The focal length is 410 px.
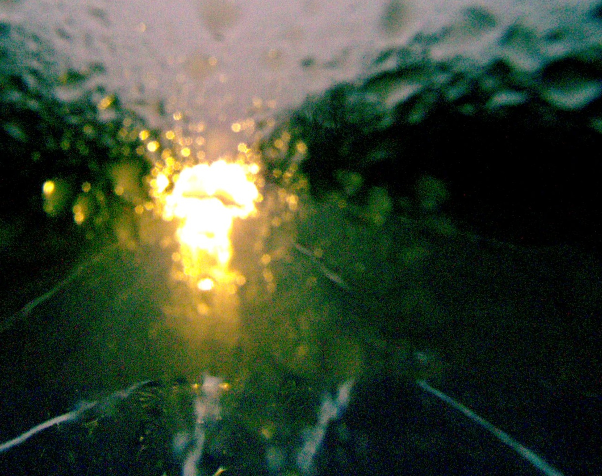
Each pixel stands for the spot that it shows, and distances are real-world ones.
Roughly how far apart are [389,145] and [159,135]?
46.7m

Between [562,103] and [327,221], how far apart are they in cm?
864

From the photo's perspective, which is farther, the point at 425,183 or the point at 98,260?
the point at 425,183

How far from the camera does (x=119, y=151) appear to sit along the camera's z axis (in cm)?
2838

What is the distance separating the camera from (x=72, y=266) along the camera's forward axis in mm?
7106

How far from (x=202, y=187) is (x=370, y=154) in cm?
1136

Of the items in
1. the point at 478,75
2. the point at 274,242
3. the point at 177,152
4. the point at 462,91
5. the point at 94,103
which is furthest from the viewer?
the point at 177,152

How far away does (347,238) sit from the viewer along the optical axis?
10165mm

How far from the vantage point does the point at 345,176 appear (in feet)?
111

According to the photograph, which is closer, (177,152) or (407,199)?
(407,199)

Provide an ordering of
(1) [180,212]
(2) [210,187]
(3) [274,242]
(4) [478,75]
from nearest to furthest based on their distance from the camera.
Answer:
1. (1) [180,212]
2. (3) [274,242]
3. (4) [478,75]
4. (2) [210,187]

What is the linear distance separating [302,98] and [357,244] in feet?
178

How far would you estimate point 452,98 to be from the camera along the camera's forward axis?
2042 cm

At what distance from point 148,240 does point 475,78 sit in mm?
17672

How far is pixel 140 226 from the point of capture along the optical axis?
1241 centimetres

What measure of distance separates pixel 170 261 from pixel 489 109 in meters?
14.4

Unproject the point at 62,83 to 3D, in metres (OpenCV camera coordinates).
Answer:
(-28.41, -18.02, 42.00)

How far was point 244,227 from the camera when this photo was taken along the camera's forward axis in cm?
1171

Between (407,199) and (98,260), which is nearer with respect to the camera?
(98,260)

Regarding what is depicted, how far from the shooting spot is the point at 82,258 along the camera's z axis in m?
7.68

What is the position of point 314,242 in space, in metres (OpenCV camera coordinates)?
(0.21, 0.09, 9.64)

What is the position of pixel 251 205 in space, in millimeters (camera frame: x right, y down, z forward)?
(-2434, -1506, 19095)

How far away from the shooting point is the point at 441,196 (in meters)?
18.1
